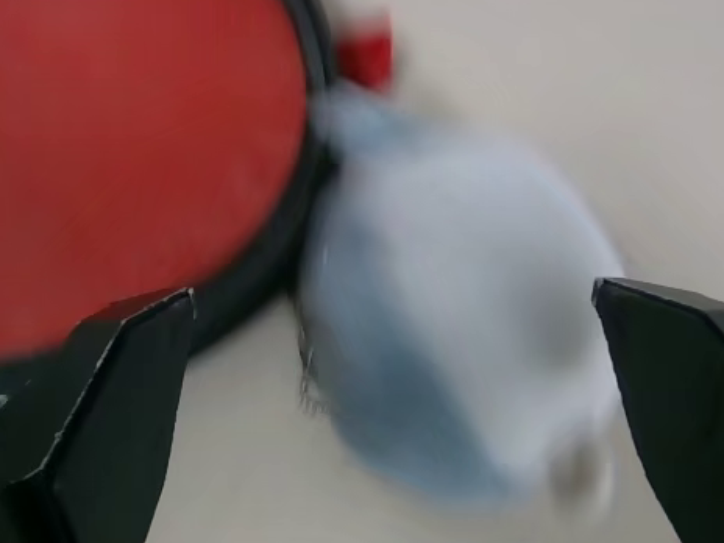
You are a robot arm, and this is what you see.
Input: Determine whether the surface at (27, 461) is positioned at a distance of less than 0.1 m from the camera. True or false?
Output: True.
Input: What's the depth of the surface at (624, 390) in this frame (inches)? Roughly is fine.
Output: ~4 in.
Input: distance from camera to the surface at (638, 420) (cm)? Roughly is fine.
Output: ~9 cm.
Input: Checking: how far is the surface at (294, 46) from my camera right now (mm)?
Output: ~192 mm.
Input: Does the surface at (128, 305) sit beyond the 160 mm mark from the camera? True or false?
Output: False.
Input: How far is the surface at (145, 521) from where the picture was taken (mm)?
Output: ~78 mm.
